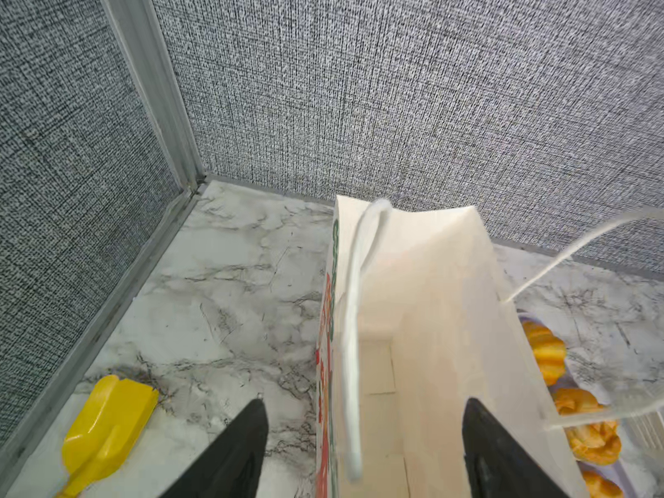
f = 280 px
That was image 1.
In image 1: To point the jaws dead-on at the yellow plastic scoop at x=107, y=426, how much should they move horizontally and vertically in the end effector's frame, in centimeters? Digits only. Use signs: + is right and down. (-27.2, 19.9)
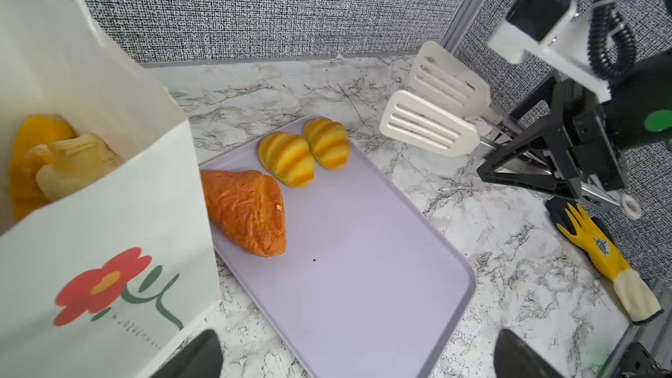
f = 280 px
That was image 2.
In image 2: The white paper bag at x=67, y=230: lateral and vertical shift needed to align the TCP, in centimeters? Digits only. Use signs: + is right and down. (-9.7, -3.1)
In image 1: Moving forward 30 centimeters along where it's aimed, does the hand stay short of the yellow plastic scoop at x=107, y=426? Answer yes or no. no
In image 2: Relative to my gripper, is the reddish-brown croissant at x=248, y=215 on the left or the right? left
